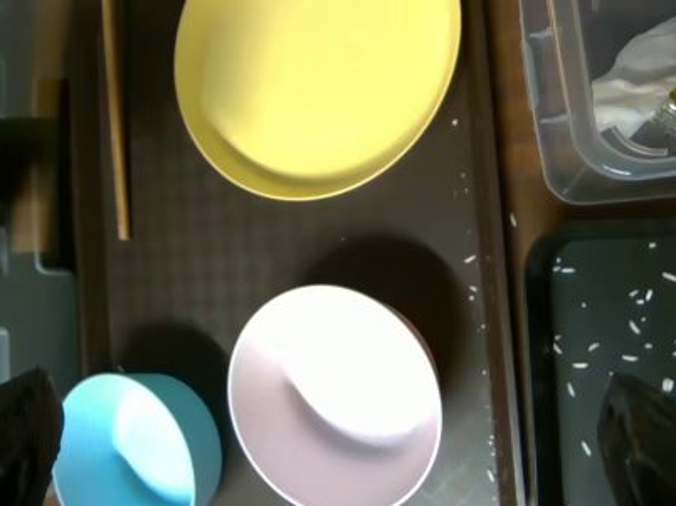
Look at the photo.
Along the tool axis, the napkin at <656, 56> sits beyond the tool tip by 181 mm.
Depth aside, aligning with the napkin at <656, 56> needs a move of 148 mm to the right and 37 mm up.
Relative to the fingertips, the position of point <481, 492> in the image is lower.
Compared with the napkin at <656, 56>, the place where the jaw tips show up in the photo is lower.
